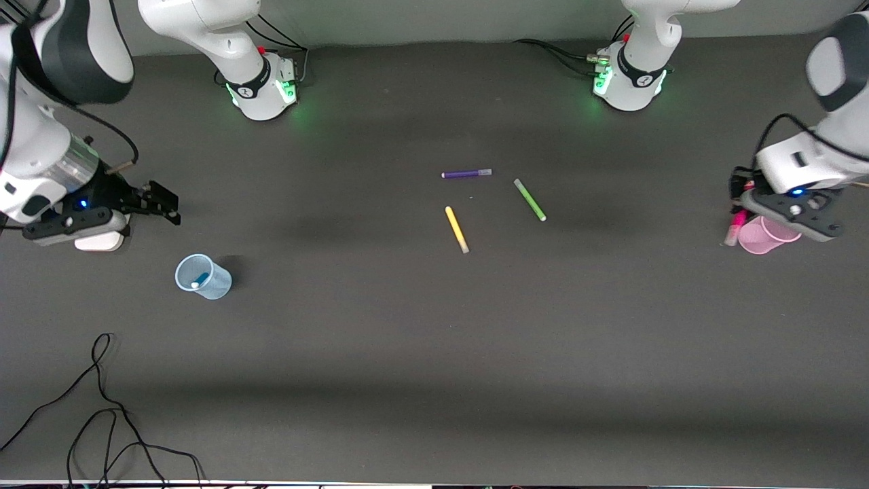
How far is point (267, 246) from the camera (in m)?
1.129
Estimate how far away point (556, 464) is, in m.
0.929
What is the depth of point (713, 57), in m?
1.275
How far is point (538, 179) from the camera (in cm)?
116.3
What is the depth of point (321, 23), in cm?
129.6
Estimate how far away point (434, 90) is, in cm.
126.6
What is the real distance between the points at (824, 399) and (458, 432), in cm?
78.3
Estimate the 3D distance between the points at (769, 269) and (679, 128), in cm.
42.2
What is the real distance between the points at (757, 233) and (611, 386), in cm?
51.3
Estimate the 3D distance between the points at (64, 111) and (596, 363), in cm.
164.4
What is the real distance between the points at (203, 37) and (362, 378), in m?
0.852
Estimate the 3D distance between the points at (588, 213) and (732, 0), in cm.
52.2
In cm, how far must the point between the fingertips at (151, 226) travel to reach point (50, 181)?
20.7
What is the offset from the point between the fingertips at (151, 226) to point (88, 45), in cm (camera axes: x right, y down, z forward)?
8.9, -20.0, -25.4
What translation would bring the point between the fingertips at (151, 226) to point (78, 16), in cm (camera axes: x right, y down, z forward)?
7.9, -23.2, -25.7
